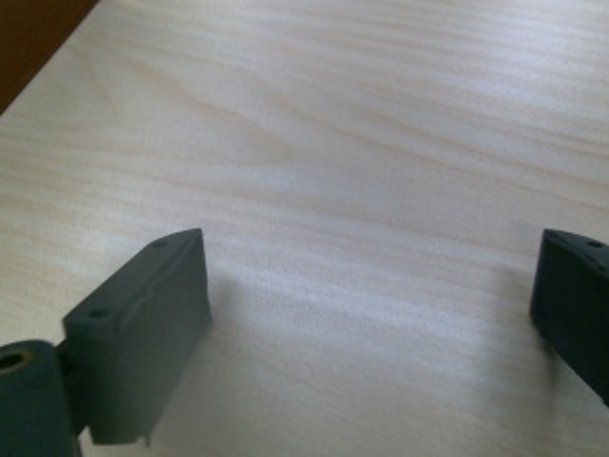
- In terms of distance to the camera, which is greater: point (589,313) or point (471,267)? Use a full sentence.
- Between point (589,313) and point (471,267), the one lying at greater depth is point (471,267).
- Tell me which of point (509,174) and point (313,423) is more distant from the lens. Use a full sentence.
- Between point (509,174) and point (313,423), the object deeper in the scene is point (509,174).
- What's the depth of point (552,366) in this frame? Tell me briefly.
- Point (552,366) sits 9.2 centimetres from the camera.
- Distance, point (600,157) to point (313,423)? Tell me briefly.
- The estimated distance from point (313,423) to point (600,157) is 11.1 centimetres.
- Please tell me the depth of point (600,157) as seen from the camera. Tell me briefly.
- The photo places point (600,157) at a depth of 11.7 centimetres.
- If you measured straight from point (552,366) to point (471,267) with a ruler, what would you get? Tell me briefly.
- Point (552,366) and point (471,267) are 2.9 centimetres apart.
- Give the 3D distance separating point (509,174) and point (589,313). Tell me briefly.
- Going straight from point (509,174) to point (589,313) covers 5.8 centimetres.
